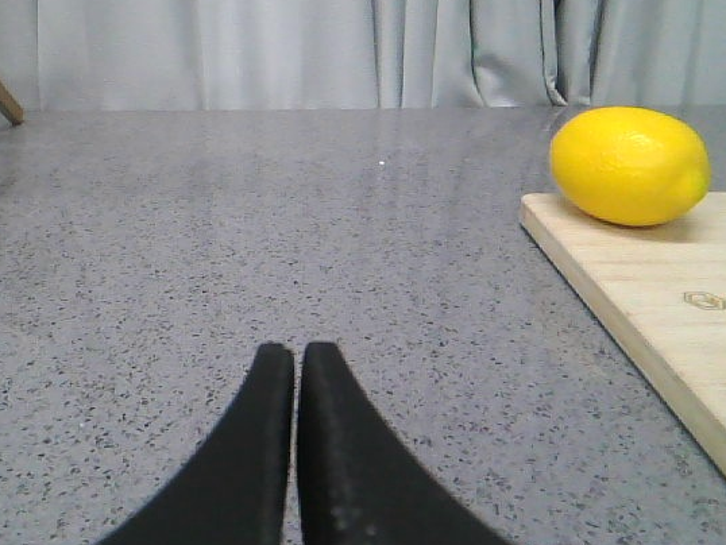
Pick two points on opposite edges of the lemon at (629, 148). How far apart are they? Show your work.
Real span ≈ 6.5 cm
Edge pixels: (629, 107), (629, 224)
Span in the image = 224 − 107 = 117 px
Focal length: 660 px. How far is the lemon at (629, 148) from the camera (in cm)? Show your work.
Distance = focal length × real span ÷ span in the image = 660 × 6.5 ÷ 117 = 36.7 cm
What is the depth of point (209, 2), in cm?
70.8
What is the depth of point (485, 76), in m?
0.74
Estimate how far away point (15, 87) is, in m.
0.73
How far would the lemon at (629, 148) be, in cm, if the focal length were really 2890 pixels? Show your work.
Distance = focal length × real span ÷ span in the image = 2890 × 6.5 ÷ 117 = 160.6 cm
